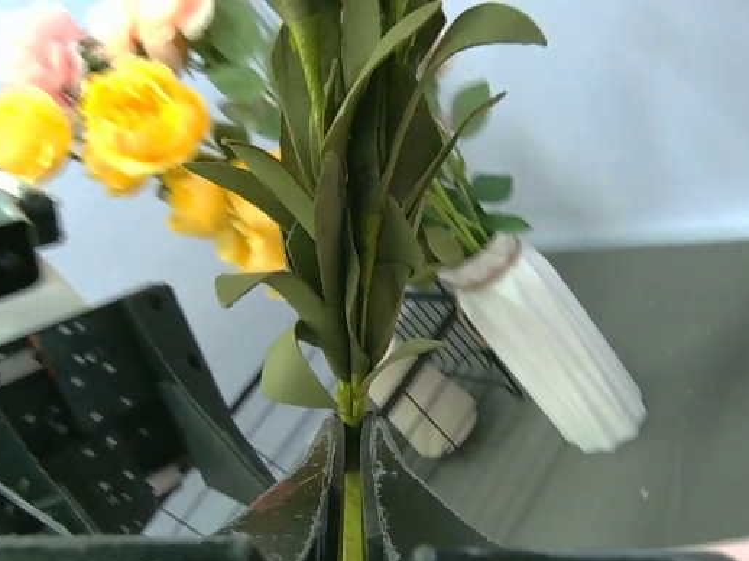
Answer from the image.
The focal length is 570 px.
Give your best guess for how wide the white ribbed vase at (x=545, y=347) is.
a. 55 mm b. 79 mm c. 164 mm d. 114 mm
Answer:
b
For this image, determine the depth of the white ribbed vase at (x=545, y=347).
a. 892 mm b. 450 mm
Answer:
b
